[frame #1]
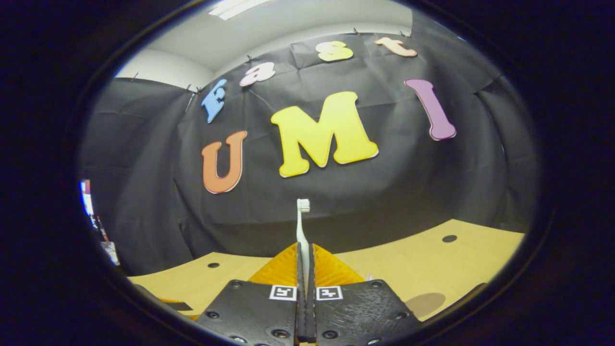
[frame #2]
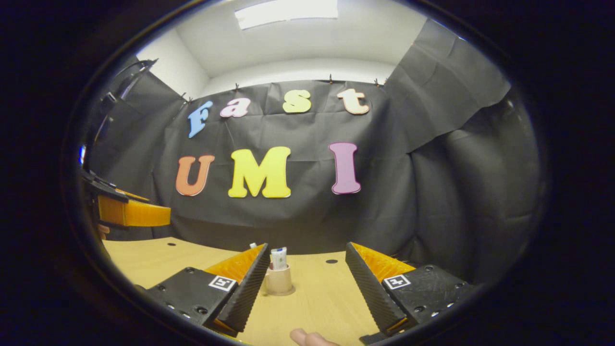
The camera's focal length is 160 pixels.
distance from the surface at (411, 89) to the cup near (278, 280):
49.6 inches.
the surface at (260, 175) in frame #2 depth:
32.3 inches.
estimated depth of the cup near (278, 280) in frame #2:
13.5 inches.
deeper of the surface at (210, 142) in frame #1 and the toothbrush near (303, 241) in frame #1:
The surface at (210, 142) in frame #1.
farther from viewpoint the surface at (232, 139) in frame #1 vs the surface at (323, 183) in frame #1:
The surface at (232, 139) in frame #1.
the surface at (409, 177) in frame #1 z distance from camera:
17.3 inches.
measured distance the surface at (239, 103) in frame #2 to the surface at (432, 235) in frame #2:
63.2 inches.
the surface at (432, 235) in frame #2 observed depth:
21.4 inches.
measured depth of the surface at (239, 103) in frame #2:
38.5 inches.
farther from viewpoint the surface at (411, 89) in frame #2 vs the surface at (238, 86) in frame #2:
The surface at (238, 86) in frame #2.
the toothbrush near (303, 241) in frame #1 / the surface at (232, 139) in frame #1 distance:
26.9 inches.
